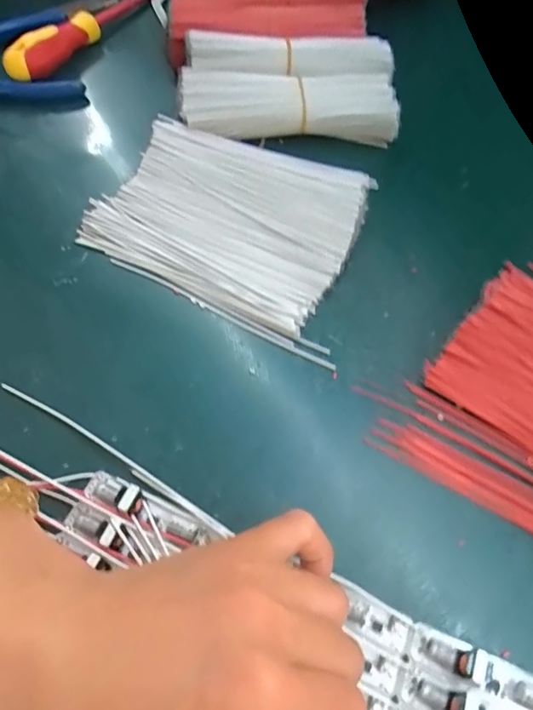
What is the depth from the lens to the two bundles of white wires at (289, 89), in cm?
36.1
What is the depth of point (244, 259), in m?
0.31
